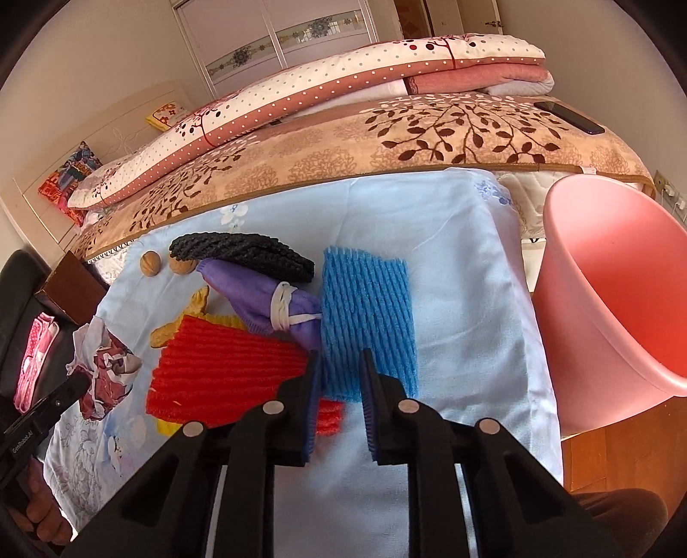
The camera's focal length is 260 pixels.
The distance from the camera to the pale blue flowered cloth seen at x=464, y=266 is 16.7 centimetres.
Pixel x=434, y=423 lies at roughly 6.8 centimetres from the camera.
Along the camera's viewing axis, pixel x=137, y=354 is 20.5 centimetres out.
The scene depth at pixel x=395, y=213 is 22.3 centimetres.
From the lens, pixel x=563, y=302 is about 12.5 centimetres away.
Pixel x=428, y=89 appears at a camera distance of 41.8 centimetres.
From the lens, pixel x=494, y=289 is about 14.3 centimetres away.
